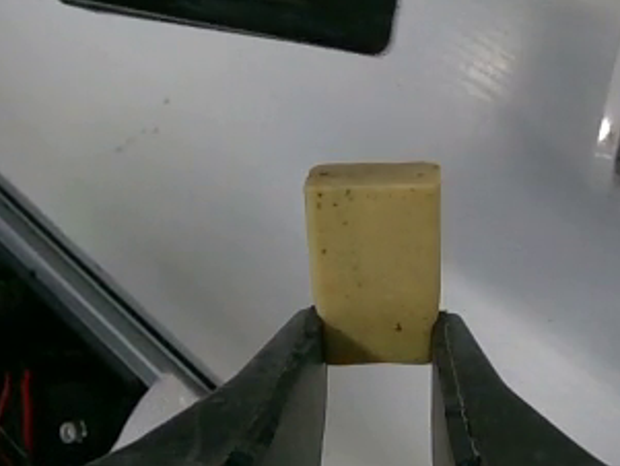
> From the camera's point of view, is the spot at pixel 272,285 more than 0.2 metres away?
Yes.
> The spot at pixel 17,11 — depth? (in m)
0.477
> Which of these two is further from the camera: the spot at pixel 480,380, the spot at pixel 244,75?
spot at pixel 244,75
